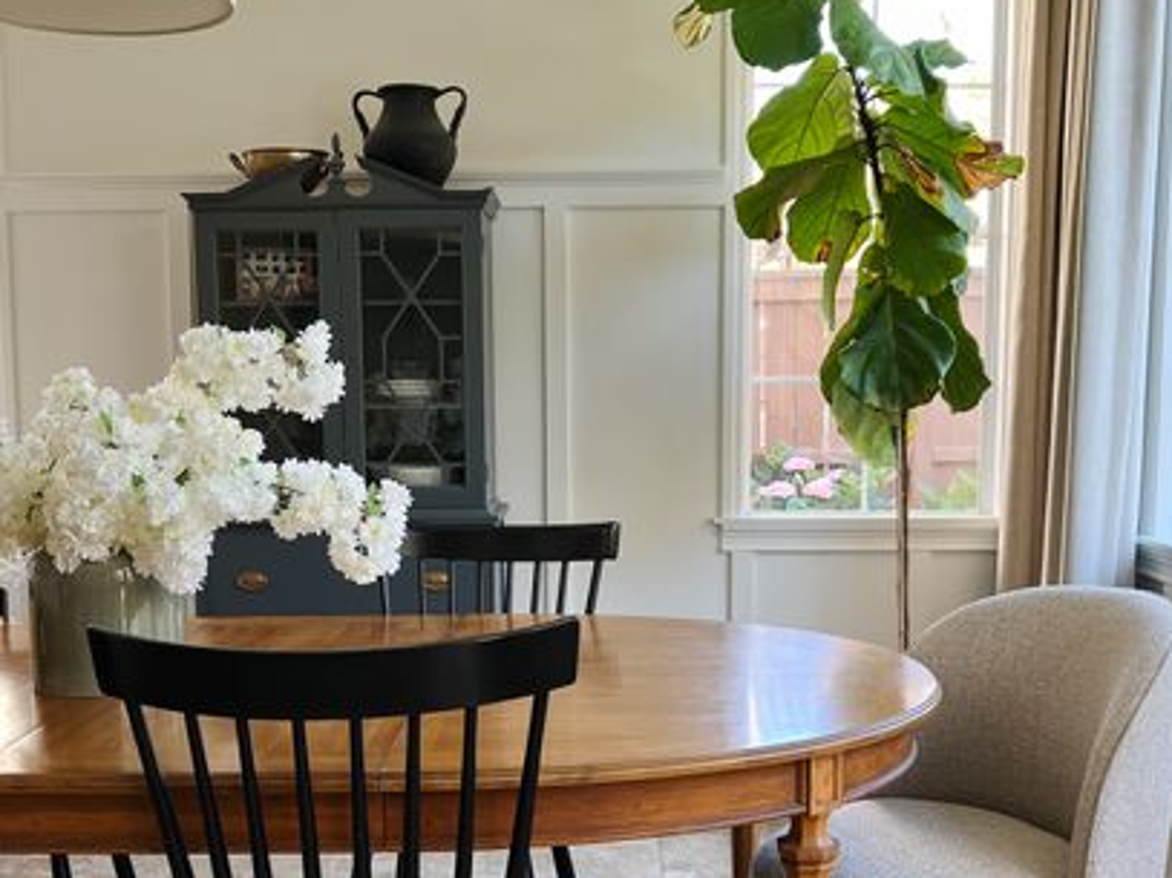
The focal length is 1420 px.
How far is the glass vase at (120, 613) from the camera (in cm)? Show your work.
Edges: (29, 612), (191, 612)
Real size: about 22.8 cm
Size in the image = 191 - 29 = 162 px
Depth = focal length * real size / size in the image = 1420 * 22.8 / 162 = 199.9 cm
